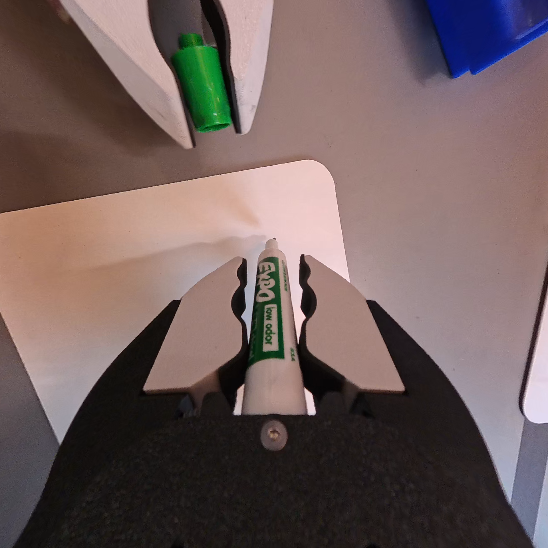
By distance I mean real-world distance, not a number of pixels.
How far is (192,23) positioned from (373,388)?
8.72 inches

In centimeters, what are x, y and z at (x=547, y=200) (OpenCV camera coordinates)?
(26.6, -7.2, 22.4)

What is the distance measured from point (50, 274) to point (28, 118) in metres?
0.091

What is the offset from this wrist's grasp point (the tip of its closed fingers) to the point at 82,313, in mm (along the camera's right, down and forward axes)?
(-125, 34, 6)

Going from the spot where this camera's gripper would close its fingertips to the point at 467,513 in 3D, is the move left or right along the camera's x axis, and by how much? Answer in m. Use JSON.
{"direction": "right", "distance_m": 0.034}

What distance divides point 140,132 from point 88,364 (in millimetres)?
156

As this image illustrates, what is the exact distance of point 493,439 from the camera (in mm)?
246

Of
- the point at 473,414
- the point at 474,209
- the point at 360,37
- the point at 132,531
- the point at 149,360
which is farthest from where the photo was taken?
the point at 473,414

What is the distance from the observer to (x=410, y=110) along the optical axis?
0.602 ft

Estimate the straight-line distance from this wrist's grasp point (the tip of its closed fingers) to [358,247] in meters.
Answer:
0.083

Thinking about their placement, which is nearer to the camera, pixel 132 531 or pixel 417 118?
pixel 132 531

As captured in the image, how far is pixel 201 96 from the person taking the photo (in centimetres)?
8.5

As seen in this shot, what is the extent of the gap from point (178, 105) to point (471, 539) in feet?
0.442

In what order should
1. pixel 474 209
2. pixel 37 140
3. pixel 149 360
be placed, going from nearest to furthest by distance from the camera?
pixel 149 360, pixel 37 140, pixel 474 209

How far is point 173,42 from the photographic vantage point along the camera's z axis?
0.145 m

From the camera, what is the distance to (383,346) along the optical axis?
0.074 m

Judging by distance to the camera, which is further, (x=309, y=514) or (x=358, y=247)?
(x=358, y=247)

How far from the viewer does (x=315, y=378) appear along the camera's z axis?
71 mm

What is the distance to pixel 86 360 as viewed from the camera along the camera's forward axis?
15.4 centimetres

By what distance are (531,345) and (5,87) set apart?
47.3 centimetres

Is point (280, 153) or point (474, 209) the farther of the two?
point (474, 209)

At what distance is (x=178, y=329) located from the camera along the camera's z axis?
80 mm

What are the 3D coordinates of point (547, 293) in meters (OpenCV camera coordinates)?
(0.277, 0.020, 0.233)

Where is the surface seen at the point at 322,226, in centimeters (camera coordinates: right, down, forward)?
(3.7, -3.7, 17.8)

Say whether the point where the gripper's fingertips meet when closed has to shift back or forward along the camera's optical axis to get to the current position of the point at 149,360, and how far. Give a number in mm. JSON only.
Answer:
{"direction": "back", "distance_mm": 75}

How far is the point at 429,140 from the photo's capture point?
190 mm
